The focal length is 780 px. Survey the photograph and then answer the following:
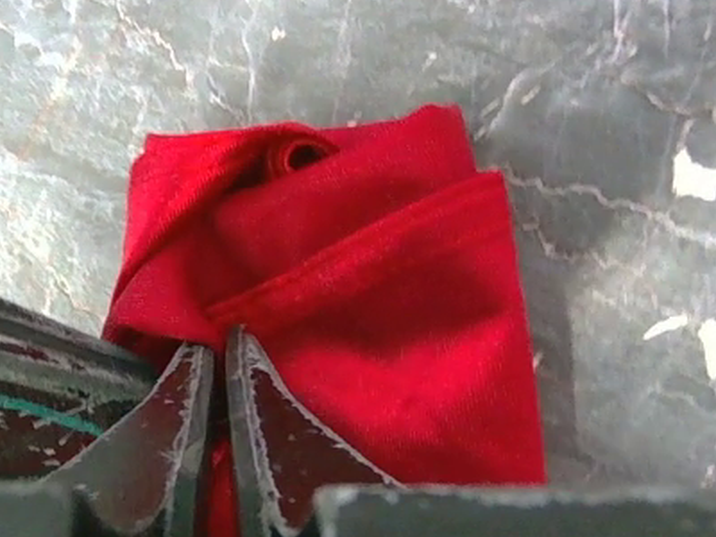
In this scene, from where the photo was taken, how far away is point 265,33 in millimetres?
171

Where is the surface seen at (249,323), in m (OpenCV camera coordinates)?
(-0.021, 0.010, 0.146)

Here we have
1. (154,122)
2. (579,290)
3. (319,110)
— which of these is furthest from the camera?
(154,122)

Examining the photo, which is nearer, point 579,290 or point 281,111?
point 579,290

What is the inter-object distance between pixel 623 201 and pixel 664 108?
1.5 centimetres

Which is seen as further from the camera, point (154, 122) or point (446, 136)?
point (154, 122)

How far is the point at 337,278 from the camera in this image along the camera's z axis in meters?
0.139

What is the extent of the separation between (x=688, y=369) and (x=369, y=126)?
0.064 metres

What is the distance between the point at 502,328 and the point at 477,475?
0.079ft

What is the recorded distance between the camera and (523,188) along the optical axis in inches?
5.45

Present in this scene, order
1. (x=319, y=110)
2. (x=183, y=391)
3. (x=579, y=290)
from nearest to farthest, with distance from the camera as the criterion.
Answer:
(x=183, y=391), (x=579, y=290), (x=319, y=110)

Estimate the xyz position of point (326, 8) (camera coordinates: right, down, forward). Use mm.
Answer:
(-7, -55, 163)

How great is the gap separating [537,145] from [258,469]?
80 mm

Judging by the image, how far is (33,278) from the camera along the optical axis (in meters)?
0.211

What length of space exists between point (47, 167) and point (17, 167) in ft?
0.051

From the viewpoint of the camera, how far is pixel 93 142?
20.1 centimetres

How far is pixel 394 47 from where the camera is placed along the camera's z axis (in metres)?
0.154

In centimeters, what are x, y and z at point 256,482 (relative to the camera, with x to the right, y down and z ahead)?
(-1.0, 2.2, 7.9)

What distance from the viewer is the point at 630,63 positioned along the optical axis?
0.131m

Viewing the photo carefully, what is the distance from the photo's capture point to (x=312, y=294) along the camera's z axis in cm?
14.1

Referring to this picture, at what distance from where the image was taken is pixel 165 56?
0.188m

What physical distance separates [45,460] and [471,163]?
0.089 m

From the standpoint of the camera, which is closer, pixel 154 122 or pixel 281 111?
pixel 281 111
